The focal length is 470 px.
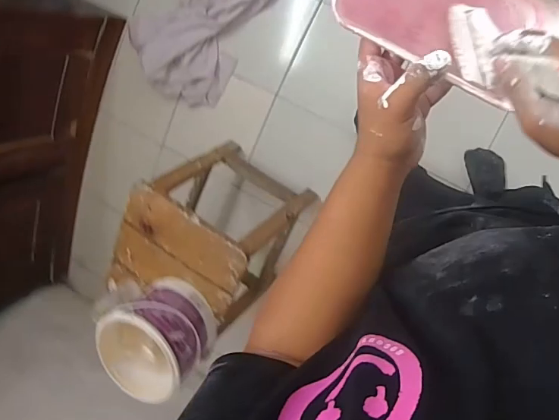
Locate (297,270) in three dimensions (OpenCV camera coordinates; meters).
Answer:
(0.014, 0.050, 0.388)

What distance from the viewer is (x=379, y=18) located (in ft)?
1.262

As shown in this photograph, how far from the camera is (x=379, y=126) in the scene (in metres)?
0.352

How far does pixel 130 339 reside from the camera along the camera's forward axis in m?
0.910

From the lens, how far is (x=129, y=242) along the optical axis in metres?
0.988

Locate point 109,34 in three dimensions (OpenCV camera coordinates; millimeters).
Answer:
(-600, -558, 1417)

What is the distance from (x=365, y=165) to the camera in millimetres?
371

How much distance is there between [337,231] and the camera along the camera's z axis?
37.7 cm

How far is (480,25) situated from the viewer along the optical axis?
318 millimetres

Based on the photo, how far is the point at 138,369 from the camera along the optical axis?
33.91 inches

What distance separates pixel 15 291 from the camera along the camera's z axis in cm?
148.6

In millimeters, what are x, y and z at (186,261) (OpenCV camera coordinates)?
(-192, 102, 936)
